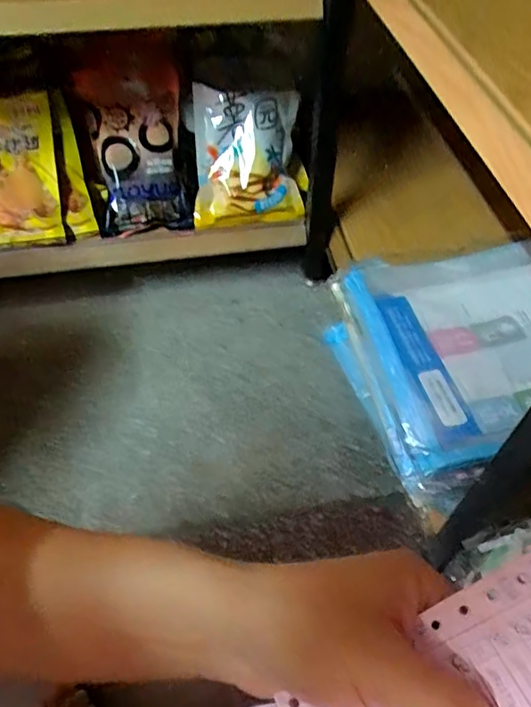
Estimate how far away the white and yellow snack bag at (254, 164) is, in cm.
85.2
